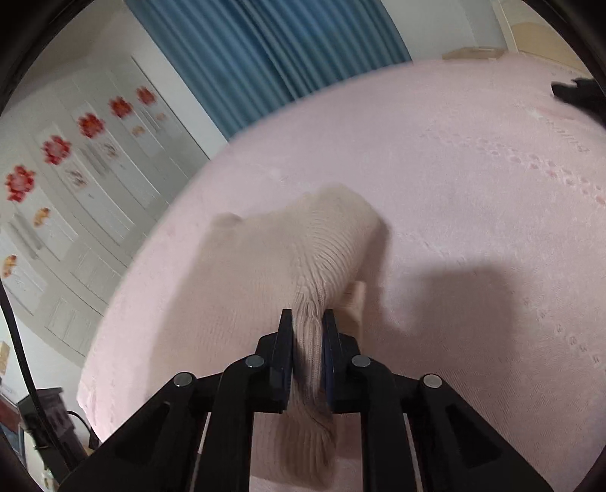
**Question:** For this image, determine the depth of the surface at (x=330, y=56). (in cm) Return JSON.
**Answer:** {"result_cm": 136}

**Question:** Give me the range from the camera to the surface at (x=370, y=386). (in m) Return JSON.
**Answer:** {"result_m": 0.06}

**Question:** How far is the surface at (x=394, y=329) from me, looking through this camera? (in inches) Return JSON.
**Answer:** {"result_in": 5}

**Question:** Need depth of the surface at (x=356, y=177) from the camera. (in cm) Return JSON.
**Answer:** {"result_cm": 28}

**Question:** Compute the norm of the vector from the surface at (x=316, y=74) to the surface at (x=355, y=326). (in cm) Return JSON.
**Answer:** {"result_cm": 204}

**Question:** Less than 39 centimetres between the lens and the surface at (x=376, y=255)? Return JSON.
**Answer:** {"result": true}

